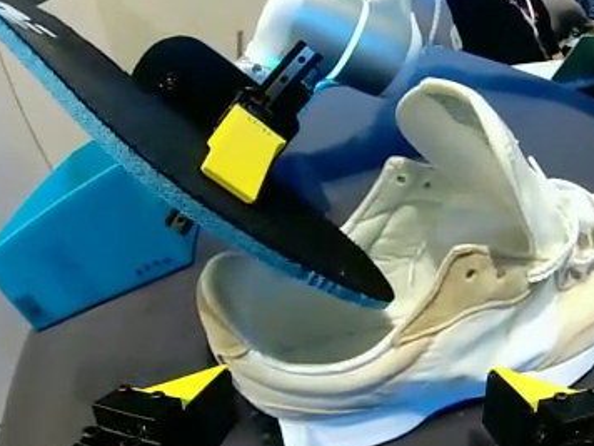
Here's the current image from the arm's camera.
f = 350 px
1. Point [172, 40] is how far from the shoe near [499, 314]? In m, please.
0.231 m
2. Point [511, 308] is how far from point [574, 385]? In m, please.
0.095 m
3. Point [196, 106] is how far from point [130, 254]? In m, please.
0.235 m
